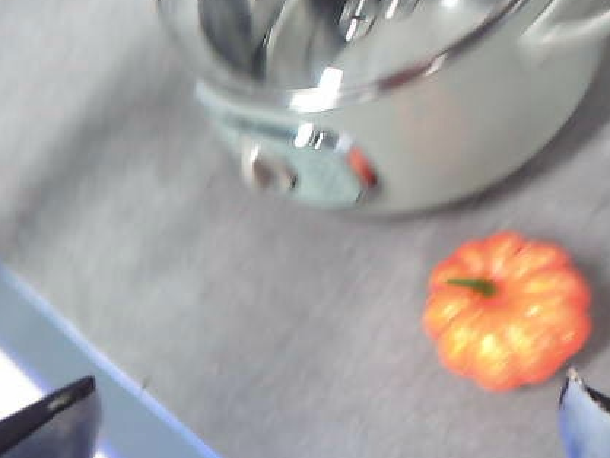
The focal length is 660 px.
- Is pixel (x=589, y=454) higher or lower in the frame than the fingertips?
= lower
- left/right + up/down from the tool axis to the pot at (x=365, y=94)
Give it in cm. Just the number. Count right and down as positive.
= (1.6, -3.7)
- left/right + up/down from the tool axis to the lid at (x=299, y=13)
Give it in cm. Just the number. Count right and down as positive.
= (-2.3, -7.1)
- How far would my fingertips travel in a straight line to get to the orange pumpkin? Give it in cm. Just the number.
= 21.3
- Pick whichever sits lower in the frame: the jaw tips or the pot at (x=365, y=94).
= the jaw tips
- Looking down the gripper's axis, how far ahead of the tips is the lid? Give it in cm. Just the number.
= 39.4
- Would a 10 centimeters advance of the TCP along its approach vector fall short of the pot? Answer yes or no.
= yes
